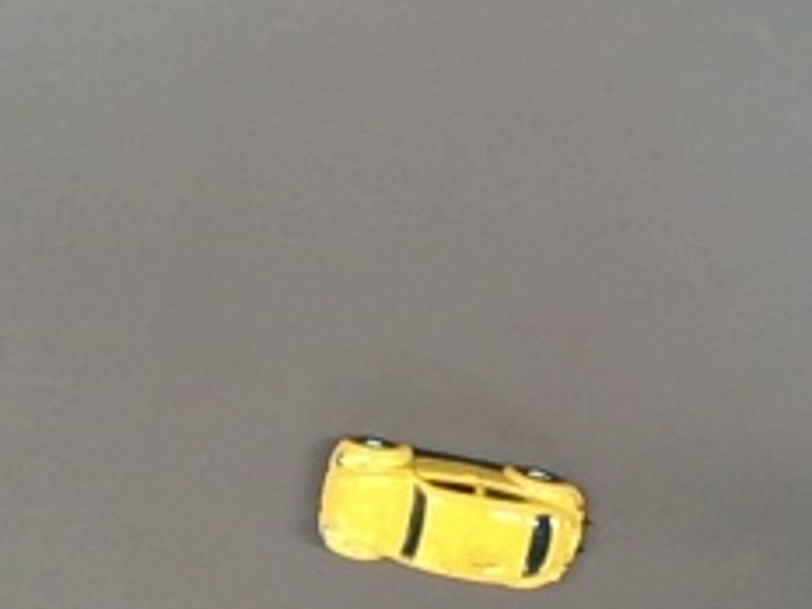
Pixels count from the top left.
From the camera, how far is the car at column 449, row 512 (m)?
about 0.53 m
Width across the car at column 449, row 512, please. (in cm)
about 5 cm
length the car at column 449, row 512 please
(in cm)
about 11 cm
